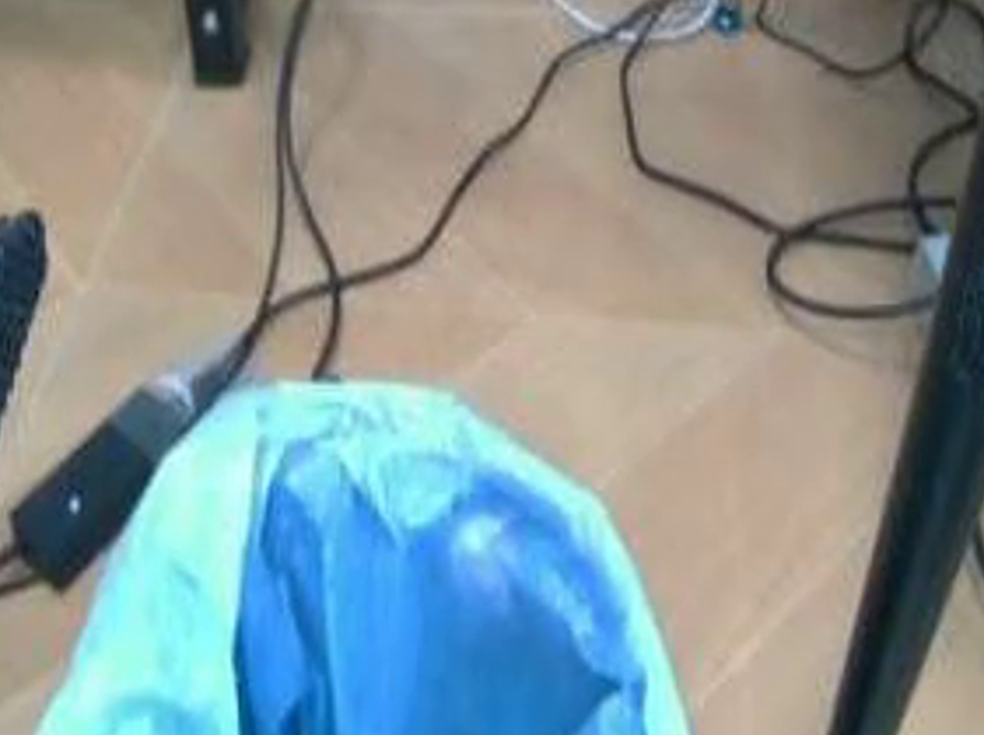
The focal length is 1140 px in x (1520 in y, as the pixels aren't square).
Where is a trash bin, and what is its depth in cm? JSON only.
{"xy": [365, 733], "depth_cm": 52.0}
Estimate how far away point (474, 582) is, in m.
0.495
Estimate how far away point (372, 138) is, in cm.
109.8
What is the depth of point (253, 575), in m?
0.488
